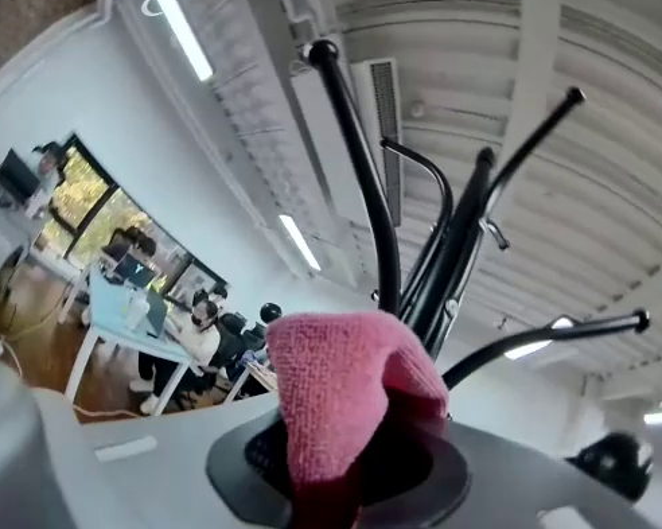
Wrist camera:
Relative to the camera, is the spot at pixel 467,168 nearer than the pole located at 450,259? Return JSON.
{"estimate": false}
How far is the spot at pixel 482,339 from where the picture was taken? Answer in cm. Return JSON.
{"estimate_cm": 251.2}
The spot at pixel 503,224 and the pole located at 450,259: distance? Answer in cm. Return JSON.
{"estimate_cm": 188.8}
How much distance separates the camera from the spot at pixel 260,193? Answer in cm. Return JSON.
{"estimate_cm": 322.6}
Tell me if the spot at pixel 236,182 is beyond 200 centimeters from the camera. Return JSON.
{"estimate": true}
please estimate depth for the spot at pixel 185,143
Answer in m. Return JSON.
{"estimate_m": 2.322}
